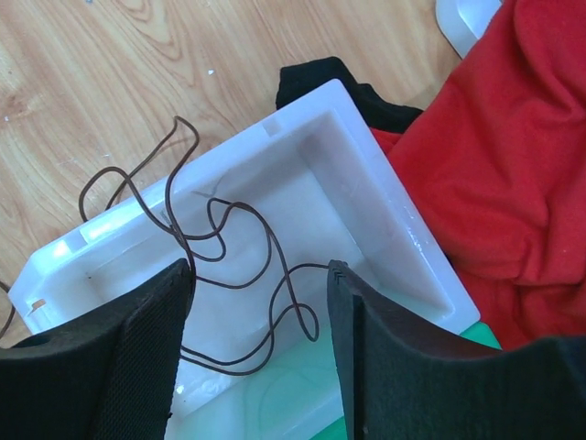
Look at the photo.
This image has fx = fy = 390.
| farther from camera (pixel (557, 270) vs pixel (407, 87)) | Pixel (407, 87). |
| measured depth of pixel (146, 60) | 9.0 in. |
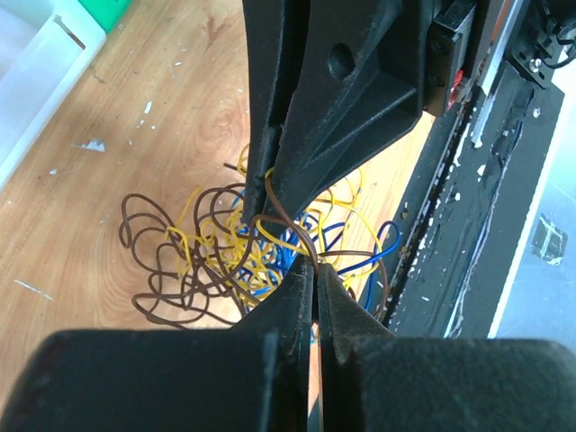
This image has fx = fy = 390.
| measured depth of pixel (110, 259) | 10.1 in. |
